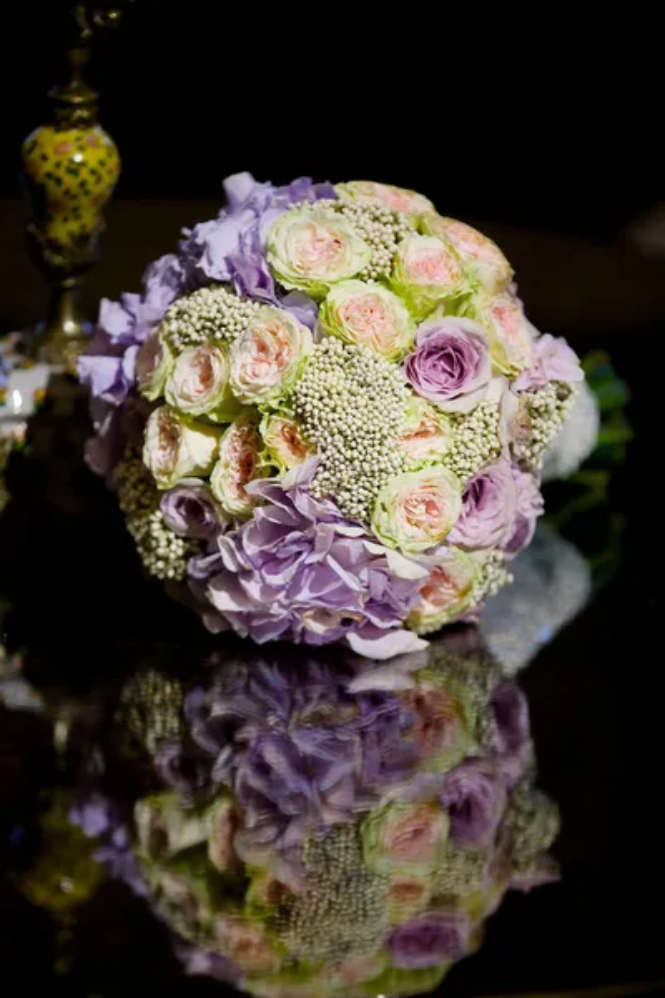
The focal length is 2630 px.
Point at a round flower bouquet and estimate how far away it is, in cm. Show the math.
Pixel: (330, 415)
Edge pixels: (160, 260), (499, 584)
Size in the image = sqrt((499 - 160)^2 + (584 - 260)^2) = 469 px
True size ≈ 23.7 cm
Distance from the camera = focal length * true size / size in the image = 2630 * 23.7 / 469 = 132.9 cm
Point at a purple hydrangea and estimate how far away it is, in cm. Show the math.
Pixel: (306, 573)
Edge pixels: (218, 546), (413, 602)
Size in the image = sqrt((413 - 218)^2 + (602 - 546)^2) = 203 px
True size ≈ 10.1 cm
Distance from the camera = focal length * true size / size in the image = 2630 * 10.1 / 203 = 130.9 cm
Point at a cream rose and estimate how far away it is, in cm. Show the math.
Pixel: (315, 250)
Edge pixels: (268, 243), (371, 256)
Size in the image = sqrt((371 - 268)^2 + (256 - 243)^2) = 104 px
True size ≈ 5.3 cm
Distance from the camera = focal length * true size / size in the image = 2630 * 5.3 / 104 = 134.0 cm
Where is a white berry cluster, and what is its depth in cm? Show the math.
Pixel: (351, 423)
Edge pixels: (344, 345), (361, 519)
Size in the image = sqrt((361 - 344)^2 + (519 - 345)^2) = 175 px
True size ≈ 8.6 cm
Distance from the camera = focal length * true size / size in the image = 2630 * 8.6 / 175 = 129.2 cm
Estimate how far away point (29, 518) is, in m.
1.508
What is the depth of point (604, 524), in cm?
165.9
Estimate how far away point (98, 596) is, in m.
1.462
